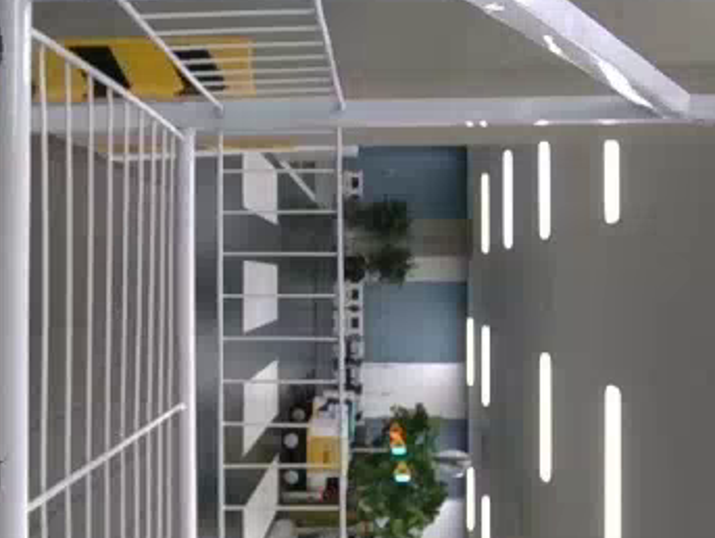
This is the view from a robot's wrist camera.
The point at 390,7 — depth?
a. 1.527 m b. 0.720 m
a
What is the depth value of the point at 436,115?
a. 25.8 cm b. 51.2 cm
b
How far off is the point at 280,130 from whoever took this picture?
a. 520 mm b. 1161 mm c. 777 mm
a
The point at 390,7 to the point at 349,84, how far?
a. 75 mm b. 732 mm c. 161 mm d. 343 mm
c
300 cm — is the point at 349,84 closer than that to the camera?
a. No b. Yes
b
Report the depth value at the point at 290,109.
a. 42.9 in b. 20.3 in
b
